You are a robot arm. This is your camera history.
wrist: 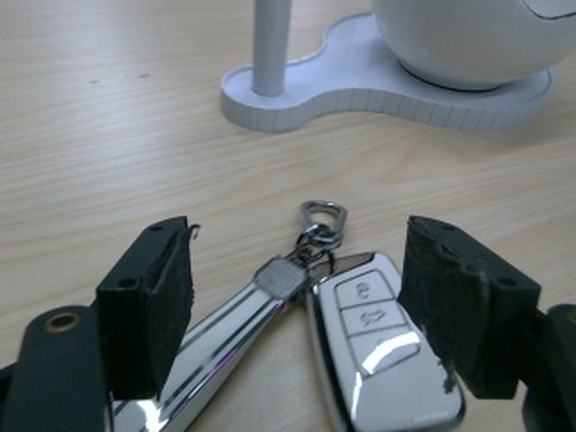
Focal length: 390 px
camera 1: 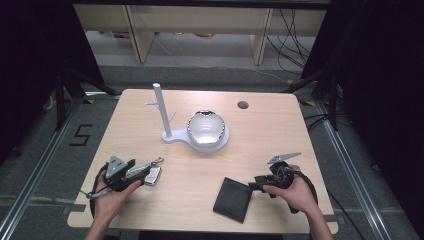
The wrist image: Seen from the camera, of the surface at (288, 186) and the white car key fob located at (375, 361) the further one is the surface at (288, 186).
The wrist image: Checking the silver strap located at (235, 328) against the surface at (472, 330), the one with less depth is the surface at (472, 330).
